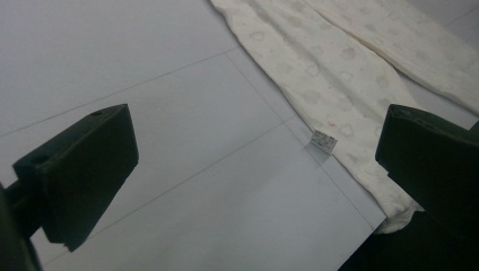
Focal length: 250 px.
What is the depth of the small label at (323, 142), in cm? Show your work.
Actual size ~ 1.8 cm
Edges: (312, 137), (334, 147)
Size in pixels = sqrt((334 - 312)**2 + (147 - 137)**2) = 24 px
Distance = focal length * actual size / size in pixels = 250 * 1.8 / 24 = 18.8 cm
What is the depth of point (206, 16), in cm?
26.2
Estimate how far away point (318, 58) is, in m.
0.255
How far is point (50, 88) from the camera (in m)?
0.189
